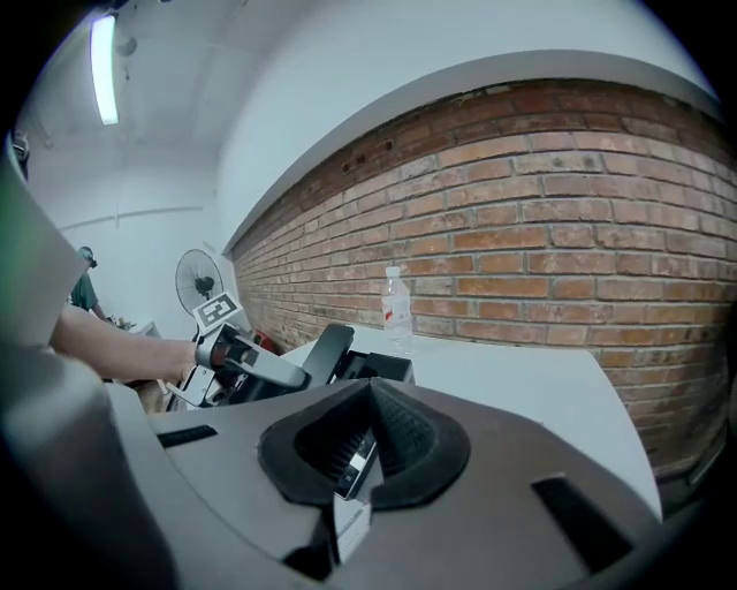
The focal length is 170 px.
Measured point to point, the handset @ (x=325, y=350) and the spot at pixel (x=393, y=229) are 44 cm apart.
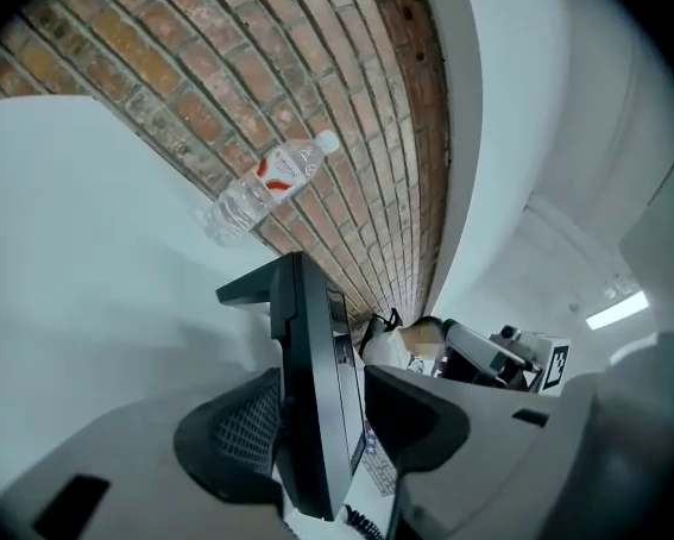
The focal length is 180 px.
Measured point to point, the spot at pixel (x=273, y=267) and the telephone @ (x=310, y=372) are 8 cm apart.
